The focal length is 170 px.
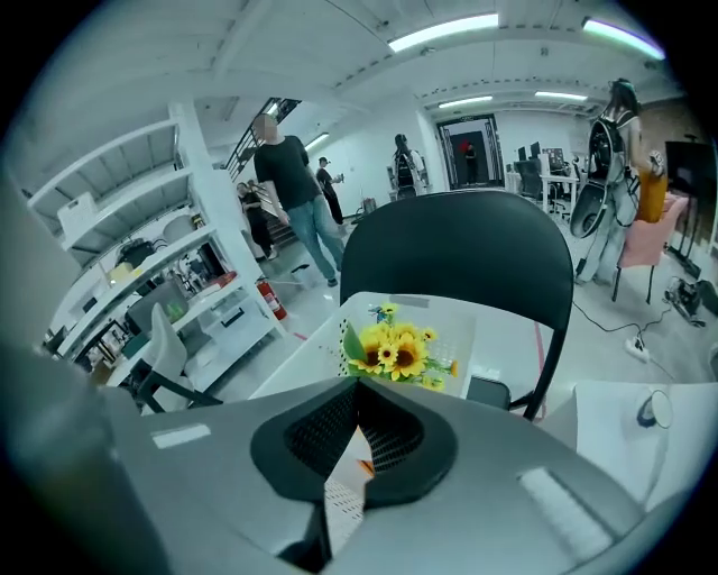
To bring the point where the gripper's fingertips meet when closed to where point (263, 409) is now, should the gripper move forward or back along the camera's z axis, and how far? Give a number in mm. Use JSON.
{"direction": "back", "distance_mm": 48}

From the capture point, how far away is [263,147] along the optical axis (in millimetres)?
1021

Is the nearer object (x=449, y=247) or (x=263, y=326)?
(x=449, y=247)

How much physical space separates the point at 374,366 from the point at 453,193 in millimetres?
331

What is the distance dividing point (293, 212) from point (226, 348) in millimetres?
1233

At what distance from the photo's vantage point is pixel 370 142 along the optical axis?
3.151 metres

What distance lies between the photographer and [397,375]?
0.262 m

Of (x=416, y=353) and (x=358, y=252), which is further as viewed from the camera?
(x=358, y=252)

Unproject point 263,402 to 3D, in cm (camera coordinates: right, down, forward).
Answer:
(-4.3, 4.8, 6.2)

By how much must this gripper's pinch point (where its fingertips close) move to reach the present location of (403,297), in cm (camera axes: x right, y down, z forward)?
(9.3, -4.6, 21.8)

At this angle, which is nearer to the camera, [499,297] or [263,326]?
[499,297]

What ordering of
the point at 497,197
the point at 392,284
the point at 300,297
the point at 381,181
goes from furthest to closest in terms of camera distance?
the point at 381,181, the point at 300,297, the point at 392,284, the point at 497,197

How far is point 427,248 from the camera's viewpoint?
283 mm

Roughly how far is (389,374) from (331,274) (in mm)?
1710

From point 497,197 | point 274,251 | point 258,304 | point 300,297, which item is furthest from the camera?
point 274,251

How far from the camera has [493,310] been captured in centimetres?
23.6

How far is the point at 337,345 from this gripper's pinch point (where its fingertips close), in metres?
0.250

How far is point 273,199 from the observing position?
4.124 ft

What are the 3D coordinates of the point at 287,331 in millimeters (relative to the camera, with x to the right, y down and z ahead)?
(-642, 346, 1442)

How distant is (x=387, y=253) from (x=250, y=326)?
1.244 meters

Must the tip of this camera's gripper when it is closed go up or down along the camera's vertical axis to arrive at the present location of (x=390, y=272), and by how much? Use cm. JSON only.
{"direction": "up", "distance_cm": 9.5}

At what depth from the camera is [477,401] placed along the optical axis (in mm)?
292

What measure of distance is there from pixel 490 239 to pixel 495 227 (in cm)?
2.0

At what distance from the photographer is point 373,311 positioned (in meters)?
0.372

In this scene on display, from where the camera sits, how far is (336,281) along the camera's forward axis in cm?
198.8

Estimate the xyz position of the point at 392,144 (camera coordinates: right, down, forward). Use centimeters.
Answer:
(72.1, -327.4, 299.3)

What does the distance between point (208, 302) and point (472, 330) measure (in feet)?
4.416
